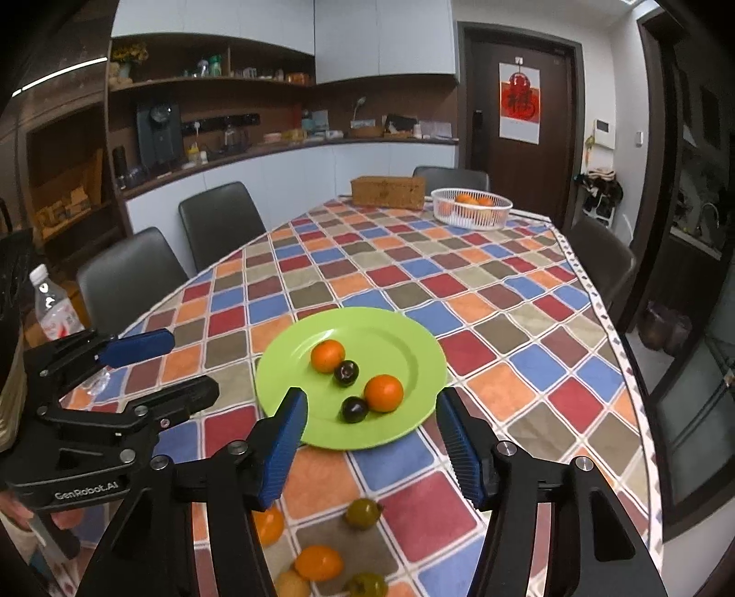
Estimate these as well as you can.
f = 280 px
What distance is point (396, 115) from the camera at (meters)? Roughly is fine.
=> 1.76 m
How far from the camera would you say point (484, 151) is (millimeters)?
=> 1880 mm
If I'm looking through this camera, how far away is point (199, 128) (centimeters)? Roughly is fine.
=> 114 cm
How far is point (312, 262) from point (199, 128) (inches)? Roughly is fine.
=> 56 in
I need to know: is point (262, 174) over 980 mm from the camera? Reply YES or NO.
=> YES
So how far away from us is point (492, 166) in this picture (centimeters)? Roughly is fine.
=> 193 cm
